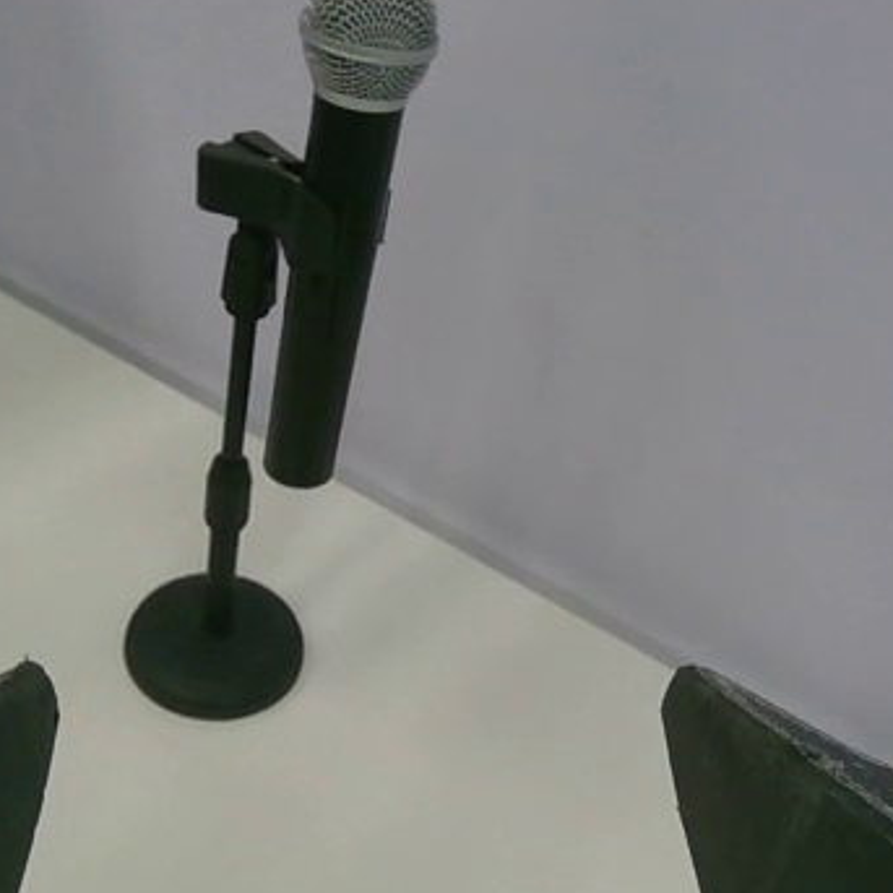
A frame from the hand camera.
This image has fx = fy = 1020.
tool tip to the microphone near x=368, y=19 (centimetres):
29.3
